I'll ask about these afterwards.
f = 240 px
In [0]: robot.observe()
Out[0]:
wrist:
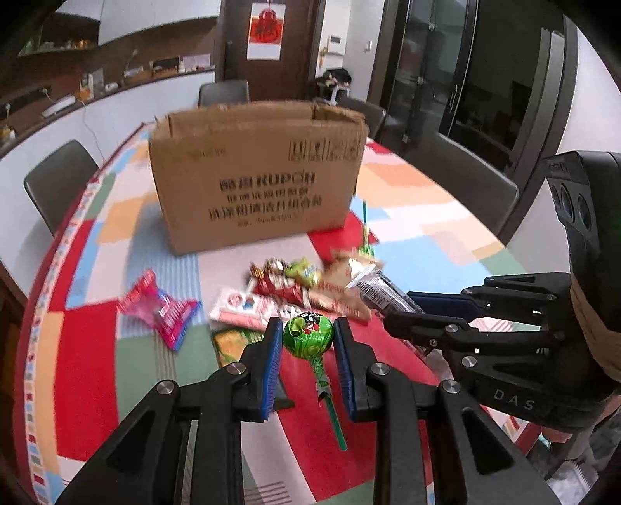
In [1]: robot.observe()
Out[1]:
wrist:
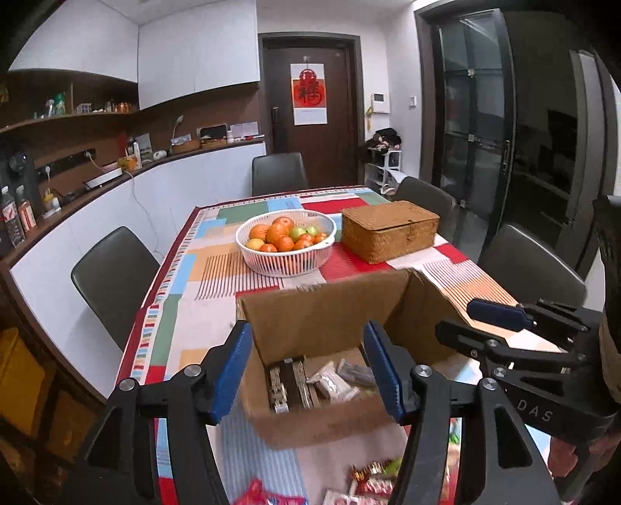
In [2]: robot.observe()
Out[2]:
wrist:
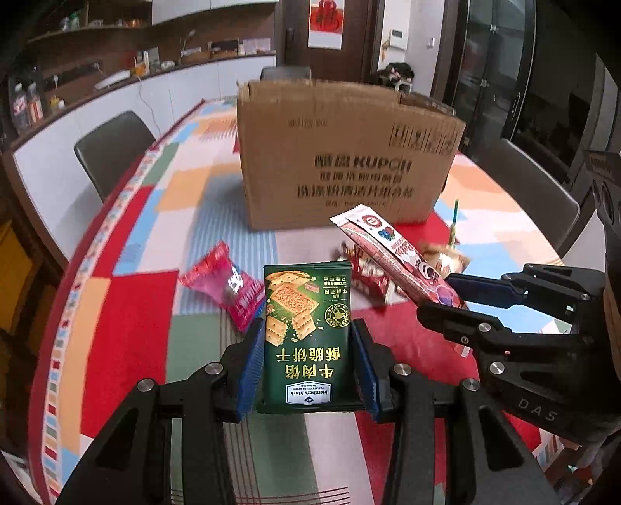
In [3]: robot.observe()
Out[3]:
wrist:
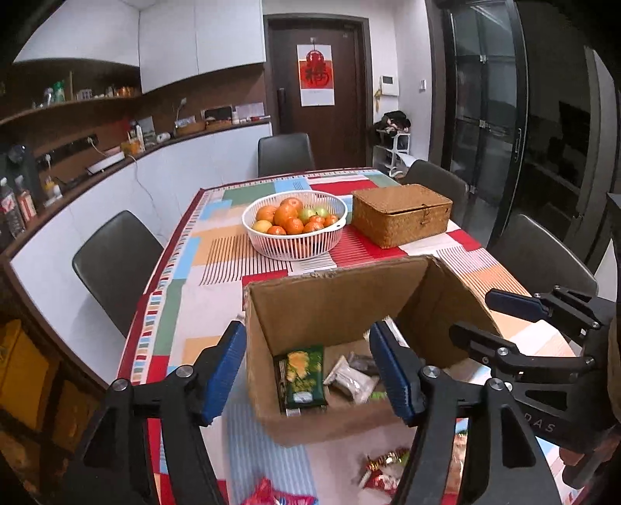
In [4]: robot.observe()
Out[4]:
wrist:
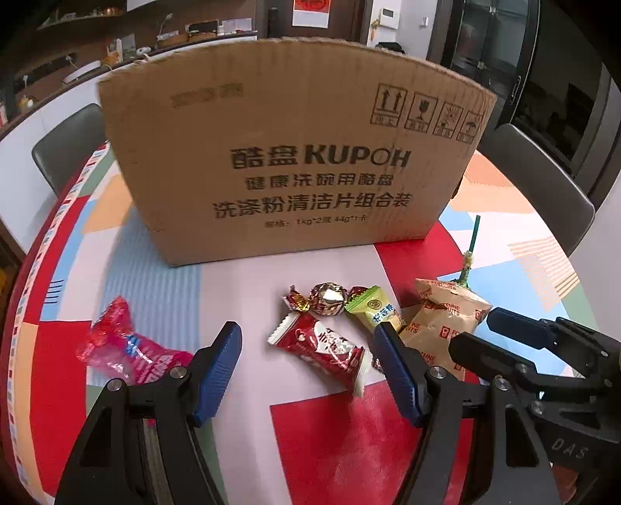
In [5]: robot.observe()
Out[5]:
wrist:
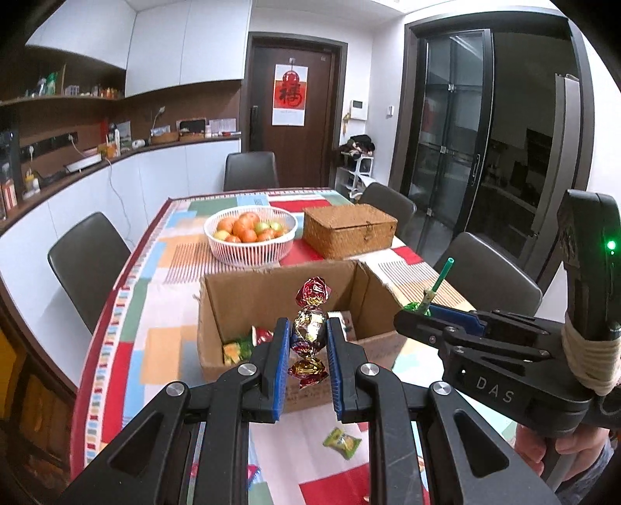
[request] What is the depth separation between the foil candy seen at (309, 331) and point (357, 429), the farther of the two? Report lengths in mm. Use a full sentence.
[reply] From the camera, point (357, 429) is more distant than the foil candy seen at (309, 331) by 157 millimetres.
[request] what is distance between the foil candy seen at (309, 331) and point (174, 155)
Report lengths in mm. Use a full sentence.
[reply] Measured in 3D, the distance from the foil candy seen at (309, 331) to point (174, 155) is 2001 millimetres.
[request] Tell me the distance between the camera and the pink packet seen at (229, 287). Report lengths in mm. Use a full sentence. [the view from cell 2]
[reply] Looking through the camera, the pink packet seen at (229, 287) is about 193 millimetres away.
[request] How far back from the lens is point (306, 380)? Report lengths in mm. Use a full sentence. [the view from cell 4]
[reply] Along the camera's viewing axis, point (306, 380) is 133 millimetres out.
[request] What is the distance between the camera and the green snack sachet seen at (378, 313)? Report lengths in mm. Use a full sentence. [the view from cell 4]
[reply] The photo places the green snack sachet seen at (378, 313) at a depth of 144 millimetres.
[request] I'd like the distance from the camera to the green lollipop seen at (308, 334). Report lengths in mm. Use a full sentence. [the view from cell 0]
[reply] From where the picture was taken, the green lollipop seen at (308, 334) is about 112 millimetres away.
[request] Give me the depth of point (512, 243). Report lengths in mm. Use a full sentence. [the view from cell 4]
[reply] Point (512, 243) has a depth from the camera of 228 millimetres.
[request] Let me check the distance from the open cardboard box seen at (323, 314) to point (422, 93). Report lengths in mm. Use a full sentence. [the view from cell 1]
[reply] The distance of the open cardboard box seen at (323, 314) from point (422, 93) is about 1997 millimetres.
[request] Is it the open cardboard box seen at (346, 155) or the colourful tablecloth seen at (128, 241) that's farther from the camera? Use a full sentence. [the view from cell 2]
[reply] In terms of distance to the camera, between the open cardboard box seen at (346, 155) and the colourful tablecloth seen at (128, 241) the larger belongs to the colourful tablecloth.
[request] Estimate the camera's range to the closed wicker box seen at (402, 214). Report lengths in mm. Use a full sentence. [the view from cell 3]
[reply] Along the camera's viewing axis, the closed wicker box seen at (402, 214) is 501 millimetres out.
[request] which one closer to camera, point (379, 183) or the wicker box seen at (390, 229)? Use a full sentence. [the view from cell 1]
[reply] Out of point (379, 183) and the wicker box seen at (390, 229), closest to the camera is the wicker box seen at (390, 229).
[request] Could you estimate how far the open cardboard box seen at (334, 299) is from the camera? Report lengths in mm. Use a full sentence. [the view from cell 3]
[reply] The open cardboard box seen at (334, 299) lies at roughly 279 millimetres from the camera.
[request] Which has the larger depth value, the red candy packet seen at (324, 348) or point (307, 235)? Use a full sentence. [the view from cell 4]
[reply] Of the two, the red candy packet seen at (324, 348) and point (307, 235), the farther is point (307, 235).
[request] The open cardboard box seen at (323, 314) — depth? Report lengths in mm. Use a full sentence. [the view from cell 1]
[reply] The estimated depth of the open cardboard box seen at (323, 314) from the camera is 304 millimetres.
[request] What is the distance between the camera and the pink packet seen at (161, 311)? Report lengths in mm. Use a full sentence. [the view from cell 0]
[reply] The z-distance from the camera to the pink packet seen at (161, 311) is 189 millimetres.
